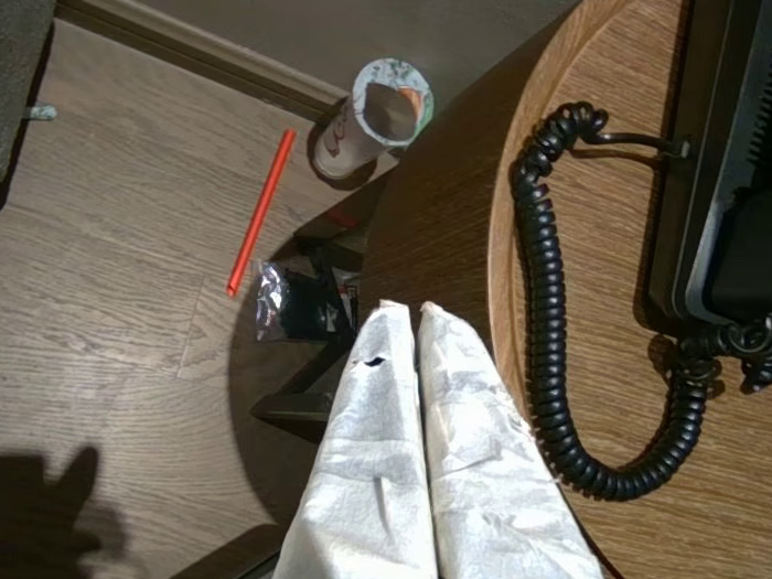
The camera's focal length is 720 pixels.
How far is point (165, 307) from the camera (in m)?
0.88
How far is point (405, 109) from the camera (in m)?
0.80
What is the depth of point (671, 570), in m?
0.36
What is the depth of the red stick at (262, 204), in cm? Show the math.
True size ≈ 23.7 cm
Edge pixels: (229, 296), (291, 129)
Apparent size = √((291 − 229)² + (296 − 129)²) = 178 px
Depth = focal length × true size ÷ apparent size = 720 × 23.7 ÷ 178 = 95.9 cm
